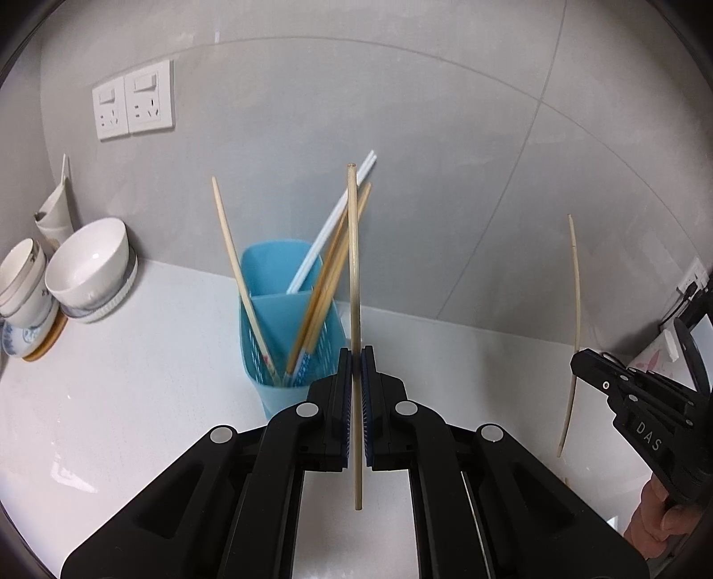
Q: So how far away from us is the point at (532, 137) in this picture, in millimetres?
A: 200
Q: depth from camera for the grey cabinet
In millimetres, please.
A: No grey cabinet in view.
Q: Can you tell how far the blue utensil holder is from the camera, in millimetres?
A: 266
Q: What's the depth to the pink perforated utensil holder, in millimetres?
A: Not visible.
